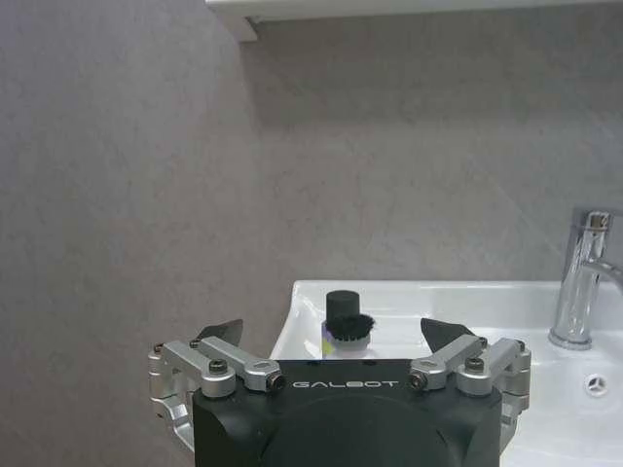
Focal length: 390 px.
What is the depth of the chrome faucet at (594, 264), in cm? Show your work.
Real span ≈ 18.5 cm
Edges: (578, 349), (606, 209)
Span in the image = √((606 − 578)² + (349 − 209)²) = 143 px
Distance = focal length × real span ÷ span in the image = 390 × 18.5 ÷ 143 = 50.5 cm
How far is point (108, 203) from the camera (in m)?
0.61
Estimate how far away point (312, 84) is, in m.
0.55
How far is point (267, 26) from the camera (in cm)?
53.9
